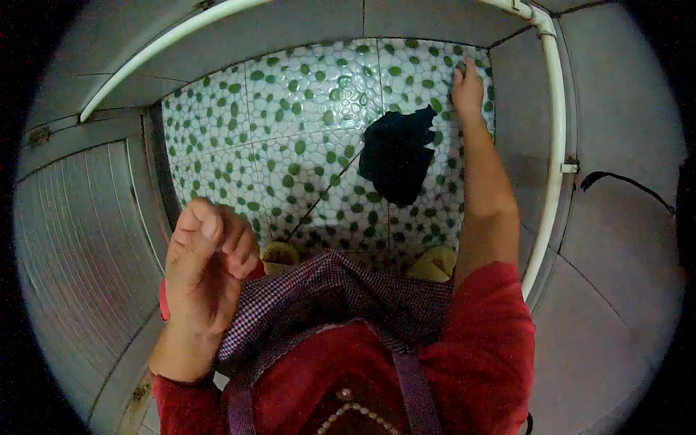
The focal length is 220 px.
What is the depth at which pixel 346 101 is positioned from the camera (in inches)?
17.25

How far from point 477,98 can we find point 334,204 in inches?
15.53

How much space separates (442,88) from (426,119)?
8.4cm

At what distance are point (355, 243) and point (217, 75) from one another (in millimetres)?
576

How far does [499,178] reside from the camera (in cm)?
28.3

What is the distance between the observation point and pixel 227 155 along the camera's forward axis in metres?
0.484

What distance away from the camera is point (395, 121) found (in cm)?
44.8

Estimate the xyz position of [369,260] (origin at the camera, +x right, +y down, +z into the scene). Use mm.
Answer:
(41, 124, 575)

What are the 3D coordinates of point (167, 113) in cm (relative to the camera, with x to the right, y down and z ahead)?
(-56.1, -30.0, 44.1)

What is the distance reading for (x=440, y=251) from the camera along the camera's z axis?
1.829 ft

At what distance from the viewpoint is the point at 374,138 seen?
464 millimetres

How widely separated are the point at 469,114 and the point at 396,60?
7.86 inches

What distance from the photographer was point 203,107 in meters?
0.440

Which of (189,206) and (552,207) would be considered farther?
(552,207)

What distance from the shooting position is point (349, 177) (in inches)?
19.70

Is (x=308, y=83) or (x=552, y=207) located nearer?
(x=552, y=207)

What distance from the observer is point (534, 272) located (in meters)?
0.266

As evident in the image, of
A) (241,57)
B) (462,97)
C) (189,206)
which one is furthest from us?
(241,57)

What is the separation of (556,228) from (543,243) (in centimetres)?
4.9

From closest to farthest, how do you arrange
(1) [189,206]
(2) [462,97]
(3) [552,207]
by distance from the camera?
(1) [189,206]
(3) [552,207]
(2) [462,97]

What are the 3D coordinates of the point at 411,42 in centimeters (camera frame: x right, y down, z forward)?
(13.0, -38.1, 37.9)

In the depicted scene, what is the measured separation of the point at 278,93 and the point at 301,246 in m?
0.388
